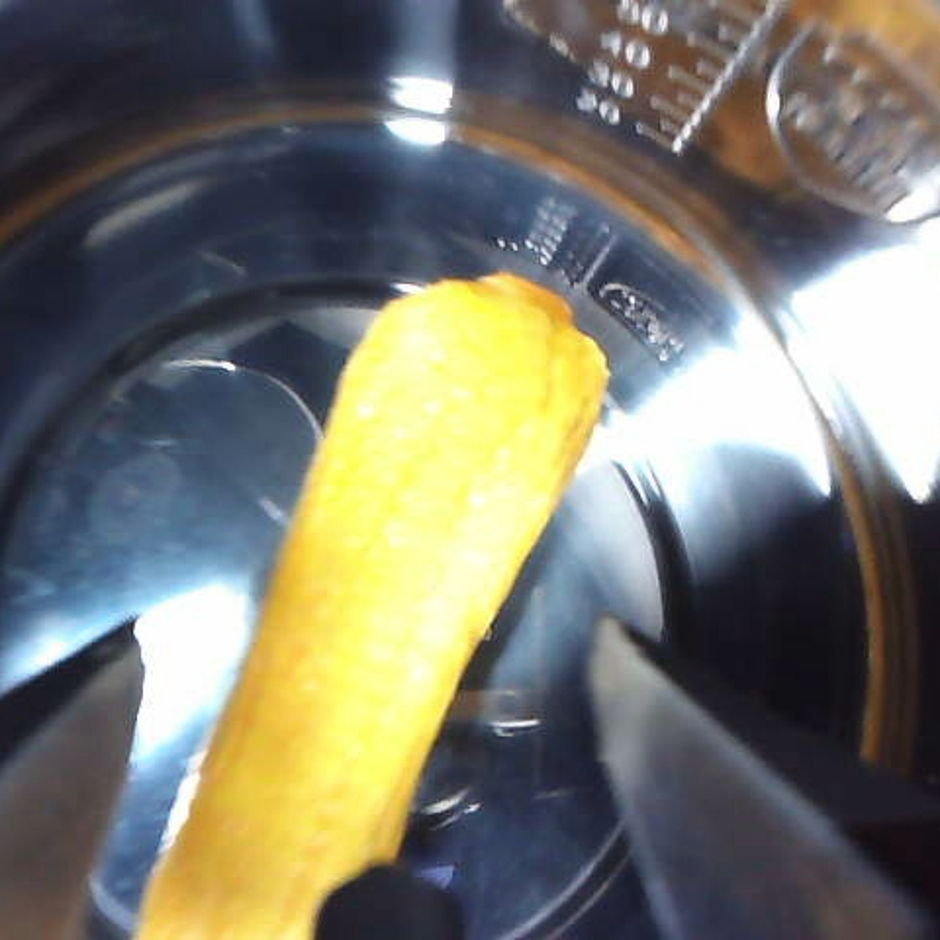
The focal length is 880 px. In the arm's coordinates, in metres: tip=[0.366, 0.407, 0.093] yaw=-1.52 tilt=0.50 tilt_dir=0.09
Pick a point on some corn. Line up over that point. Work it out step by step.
Corn: pixel (388, 625)
Where the gripper would land: (373, 638)
Offset right in the picture ≈ 0.002 m
Offset up in the picture ≈ 0.002 m
Picture right, in the arm's axes = (cos(yaw), sin(yaw)) = (cos(-1.52), sin(-1.52)) = (0.051, -0.999)
Picture up, in the arm's axes = (-sin(yaw), cos(yaw)) = (0.999, 0.051)
Move = offset right × picture right + offset up × picture up = 0.002 × (0.051, -0.999) + 0.002 × (0.999, 0.051) = (0.002, -0.002) m
New position = tip + move = (0.366, 0.407) + (0.002, -0.002) = (0.368, 0.405) m
Distance to move = √(0.002² + (-0.002)²) = 0.003 m
Lined up already (within 0.02 m)? 0.003 < 0.02, so yes
